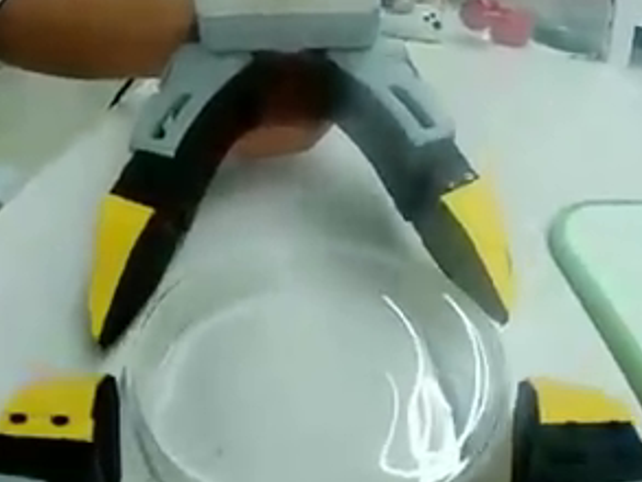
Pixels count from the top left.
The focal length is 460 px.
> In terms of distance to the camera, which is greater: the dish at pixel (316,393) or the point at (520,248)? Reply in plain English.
Farther: the point at (520,248)
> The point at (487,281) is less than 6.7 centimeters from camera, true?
Nope
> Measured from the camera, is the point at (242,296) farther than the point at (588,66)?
Nope
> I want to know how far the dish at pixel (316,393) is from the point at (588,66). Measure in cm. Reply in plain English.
Estimated: 72.7 centimeters.
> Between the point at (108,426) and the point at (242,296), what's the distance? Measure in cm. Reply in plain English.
Around 8.3 centimeters.
